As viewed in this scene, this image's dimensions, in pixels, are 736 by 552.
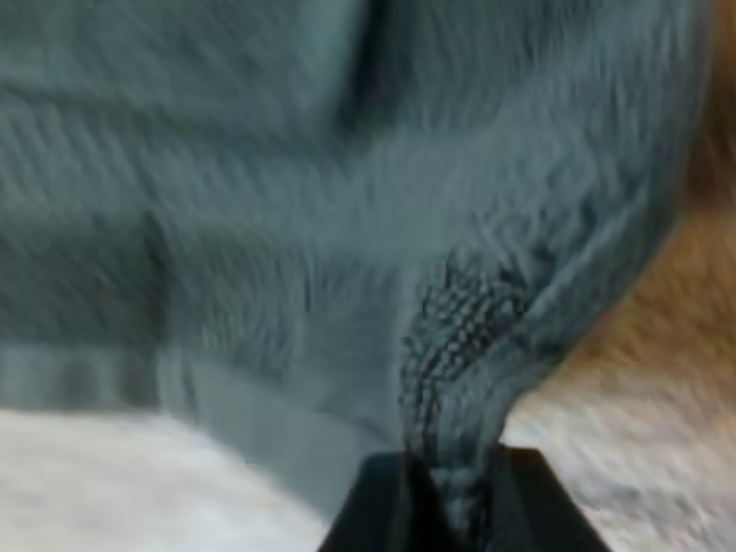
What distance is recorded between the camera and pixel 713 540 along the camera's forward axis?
18.2 centimetres

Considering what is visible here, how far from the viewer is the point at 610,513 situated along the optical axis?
0.191m

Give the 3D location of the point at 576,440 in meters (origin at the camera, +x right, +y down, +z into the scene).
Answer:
(0.035, 0.028, 0.162)

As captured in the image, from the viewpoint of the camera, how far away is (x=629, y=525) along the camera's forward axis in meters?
0.189

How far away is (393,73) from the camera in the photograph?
14.4cm

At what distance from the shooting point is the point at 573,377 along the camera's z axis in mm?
146

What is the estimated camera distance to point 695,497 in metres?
0.182

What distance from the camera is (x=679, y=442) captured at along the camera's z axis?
181mm

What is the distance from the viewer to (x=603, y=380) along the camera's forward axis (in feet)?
0.473

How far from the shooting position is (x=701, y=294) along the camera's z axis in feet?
0.441
